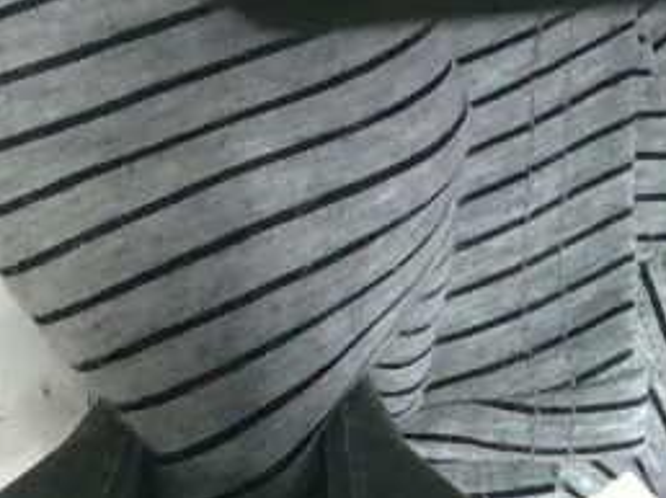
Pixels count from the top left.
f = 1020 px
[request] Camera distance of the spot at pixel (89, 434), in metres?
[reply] ~0.111 metres.
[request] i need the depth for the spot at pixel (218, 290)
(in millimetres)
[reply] ~105 millimetres.
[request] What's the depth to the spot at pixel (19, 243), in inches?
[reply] ~4.1 inches.
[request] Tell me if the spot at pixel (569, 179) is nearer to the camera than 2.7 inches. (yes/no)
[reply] No.
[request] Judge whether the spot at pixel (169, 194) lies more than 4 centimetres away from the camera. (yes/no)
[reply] Yes.
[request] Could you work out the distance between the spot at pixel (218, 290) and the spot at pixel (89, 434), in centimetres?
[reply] ~2.3 centimetres.
